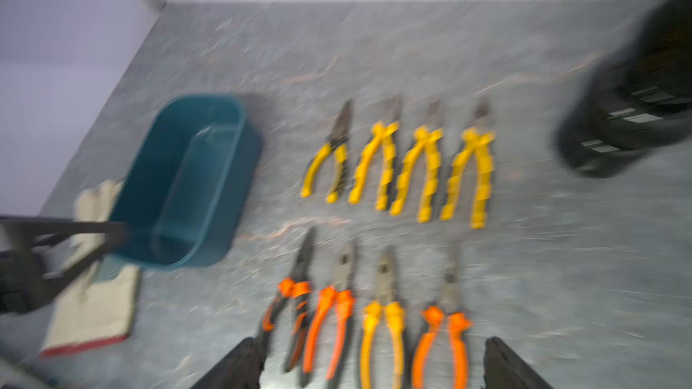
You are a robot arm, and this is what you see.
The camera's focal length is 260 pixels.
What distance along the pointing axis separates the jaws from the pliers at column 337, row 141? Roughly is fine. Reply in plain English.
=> Looking down the gripper's axis, the fingertips are behind the pliers at column 337, row 141 by 33 cm.
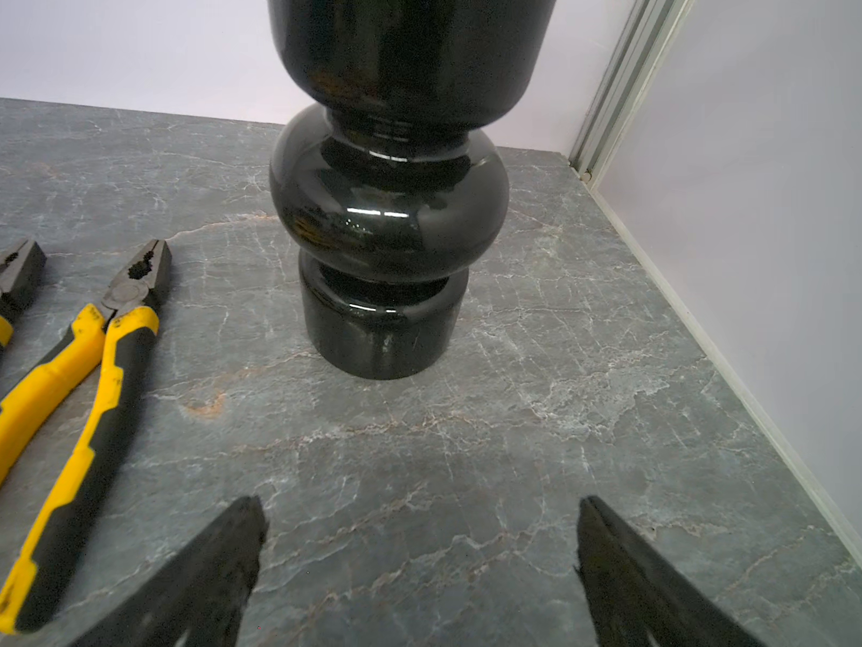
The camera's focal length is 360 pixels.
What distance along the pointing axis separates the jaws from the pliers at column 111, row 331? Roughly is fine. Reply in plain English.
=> Looking down the gripper's axis, the fingertips are behind the pliers at column 111, row 331 by 9 cm.
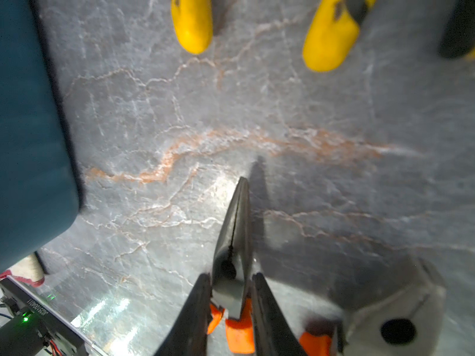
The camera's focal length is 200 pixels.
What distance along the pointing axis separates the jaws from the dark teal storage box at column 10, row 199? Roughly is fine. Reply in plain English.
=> Looking down the gripper's axis, the fingertips are behind the dark teal storage box at column 10, row 199 by 2 cm.
